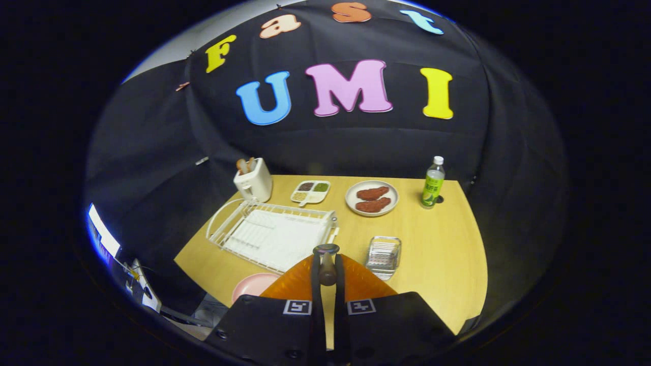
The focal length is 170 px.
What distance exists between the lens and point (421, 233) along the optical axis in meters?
0.46

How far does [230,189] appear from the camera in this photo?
113.6cm

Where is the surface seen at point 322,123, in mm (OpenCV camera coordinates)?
(-35, -363, 744)

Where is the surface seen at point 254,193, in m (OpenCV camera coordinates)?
(-0.329, 0.022, 0.681)

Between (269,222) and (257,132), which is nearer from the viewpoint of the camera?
(269,222)

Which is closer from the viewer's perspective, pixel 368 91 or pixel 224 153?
pixel 368 91

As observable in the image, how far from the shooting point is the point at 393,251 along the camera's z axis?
0.38 metres

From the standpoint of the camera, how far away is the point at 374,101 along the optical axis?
0.63 m

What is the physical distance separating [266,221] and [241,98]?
76.3cm

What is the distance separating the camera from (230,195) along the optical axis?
1150 millimetres

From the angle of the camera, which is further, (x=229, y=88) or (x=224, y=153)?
(x=224, y=153)

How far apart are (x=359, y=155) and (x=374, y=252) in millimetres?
571

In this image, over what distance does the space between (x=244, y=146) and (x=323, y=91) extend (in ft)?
1.99

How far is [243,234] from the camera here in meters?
0.56

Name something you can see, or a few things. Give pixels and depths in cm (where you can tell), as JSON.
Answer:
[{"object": "green-labelled bottle", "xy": [433, 183], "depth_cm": 47.7}, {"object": "toaster", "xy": [253, 181], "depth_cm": 64.9}, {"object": "counter", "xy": [447, 239], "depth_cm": 40.7}, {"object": "divided tray", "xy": [311, 191], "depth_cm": 74.0}, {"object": "spoon", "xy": [326, 252]}]

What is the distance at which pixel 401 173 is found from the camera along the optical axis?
0.83m

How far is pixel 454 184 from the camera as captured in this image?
0.62 metres

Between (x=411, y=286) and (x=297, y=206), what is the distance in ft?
1.76
